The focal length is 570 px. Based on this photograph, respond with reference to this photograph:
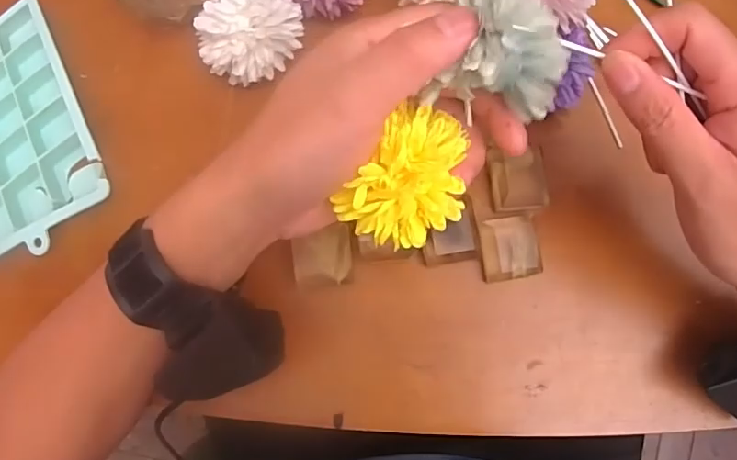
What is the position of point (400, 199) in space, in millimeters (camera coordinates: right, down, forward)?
(13, -12, 227)

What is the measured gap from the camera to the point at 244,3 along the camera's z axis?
1.003 feet

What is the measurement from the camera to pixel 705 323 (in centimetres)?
30.0

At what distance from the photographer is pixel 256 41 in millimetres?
305

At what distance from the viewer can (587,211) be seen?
317mm

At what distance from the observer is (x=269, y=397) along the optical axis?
31.4 centimetres

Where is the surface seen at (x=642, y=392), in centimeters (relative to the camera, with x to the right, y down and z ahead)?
(16.6, 9.3, 30.1)

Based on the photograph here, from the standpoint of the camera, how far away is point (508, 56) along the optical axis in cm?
19.9

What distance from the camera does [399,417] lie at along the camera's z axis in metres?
0.31

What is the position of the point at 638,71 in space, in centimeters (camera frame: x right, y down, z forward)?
(10.1, -5.9, 18.8)

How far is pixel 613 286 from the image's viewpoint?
31.0 cm

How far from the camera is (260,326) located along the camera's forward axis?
0.802 ft
